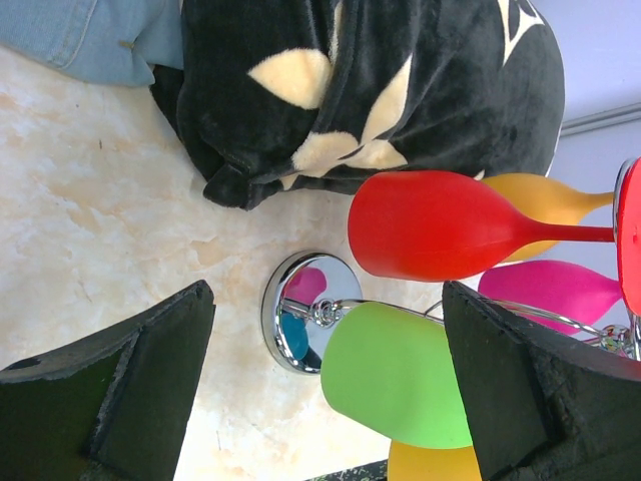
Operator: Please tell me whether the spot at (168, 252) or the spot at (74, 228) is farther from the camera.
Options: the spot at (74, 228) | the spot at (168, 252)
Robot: the spot at (168, 252)
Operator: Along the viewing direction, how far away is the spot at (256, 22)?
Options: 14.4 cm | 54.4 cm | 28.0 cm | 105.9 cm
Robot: 28.0 cm
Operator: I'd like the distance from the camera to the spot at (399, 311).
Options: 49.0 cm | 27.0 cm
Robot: 27.0 cm
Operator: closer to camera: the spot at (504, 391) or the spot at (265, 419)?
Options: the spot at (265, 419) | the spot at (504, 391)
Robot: the spot at (504, 391)
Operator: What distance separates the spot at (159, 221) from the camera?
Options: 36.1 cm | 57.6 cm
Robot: 36.1 cm
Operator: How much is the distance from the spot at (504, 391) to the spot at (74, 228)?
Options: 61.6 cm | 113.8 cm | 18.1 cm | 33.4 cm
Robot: 33.4 cm
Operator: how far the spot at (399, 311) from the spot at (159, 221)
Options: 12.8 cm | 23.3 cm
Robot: 23.3 cm
